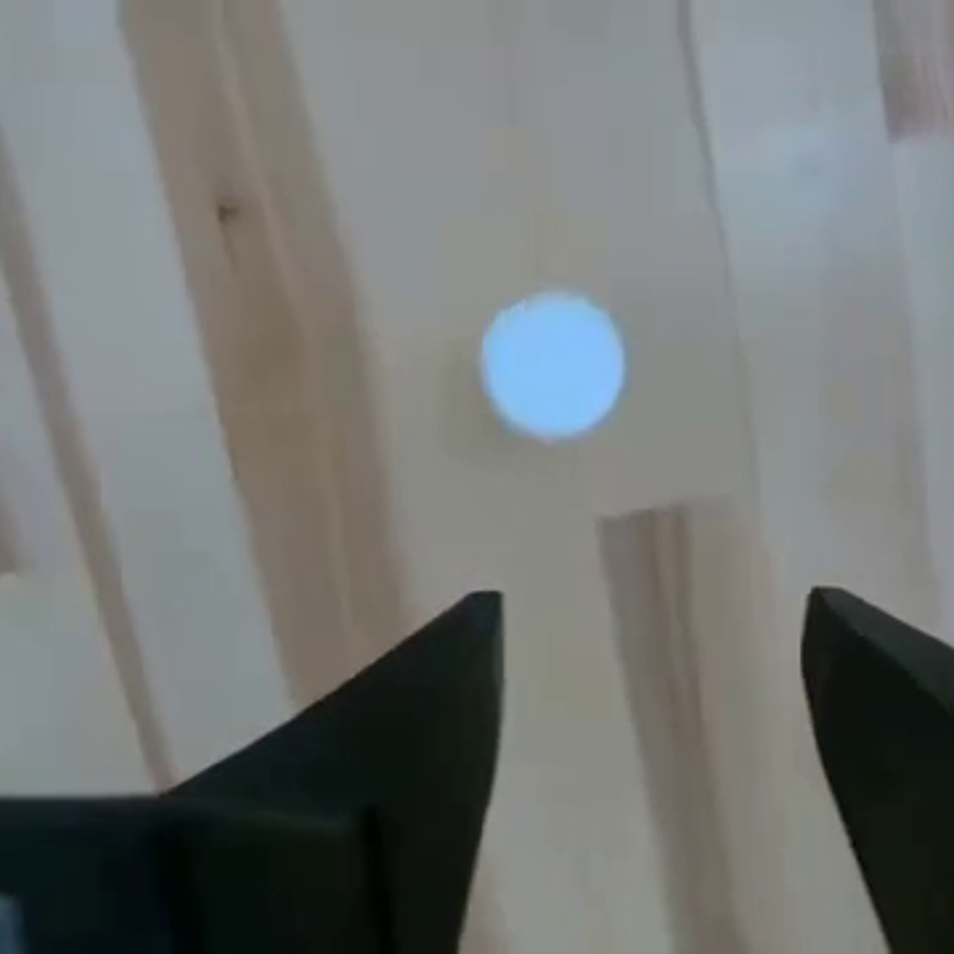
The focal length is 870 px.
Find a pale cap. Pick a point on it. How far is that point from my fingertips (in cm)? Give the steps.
Where the fingertips would meet: at (661, 632), depth ~ 10.9 cm
Pale cap: at (555, 364), depth ~ 15.6 cm
Forward = object depth - fingertip depth = 15.6 - 10.9 = 4.7 cm
Right of the fingertips ~ -1.5 cm
Down from the fingertips ~ -4.0 cm
Distance = sqrt(forward**2 + right**2 + down**2) = sqrt(4.7**2 + (-1.5)**2 + (-4.0)**2) = 6.4 cm
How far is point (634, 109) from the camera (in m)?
0.207
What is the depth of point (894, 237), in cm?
21.4
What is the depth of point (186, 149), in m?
0.205
